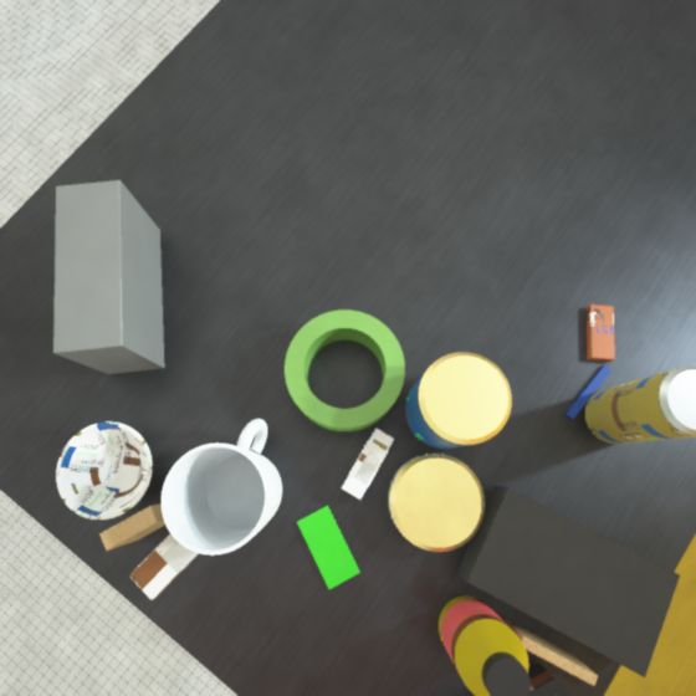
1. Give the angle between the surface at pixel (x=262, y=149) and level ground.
Roughly 0°.
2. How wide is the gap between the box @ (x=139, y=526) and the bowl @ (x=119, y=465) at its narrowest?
Roughly 1cm.
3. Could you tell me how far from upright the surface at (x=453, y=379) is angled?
Roughly 90°.
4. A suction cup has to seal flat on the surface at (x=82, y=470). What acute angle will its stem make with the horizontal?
Roughly 32°.
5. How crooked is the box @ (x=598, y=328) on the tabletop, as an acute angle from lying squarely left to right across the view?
Roughly 85°.
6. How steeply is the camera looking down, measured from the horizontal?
Roughly 77°.
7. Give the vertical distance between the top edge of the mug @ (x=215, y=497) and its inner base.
Roughly 11cm.
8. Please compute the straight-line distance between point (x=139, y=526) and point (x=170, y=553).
Roughly 6cm.
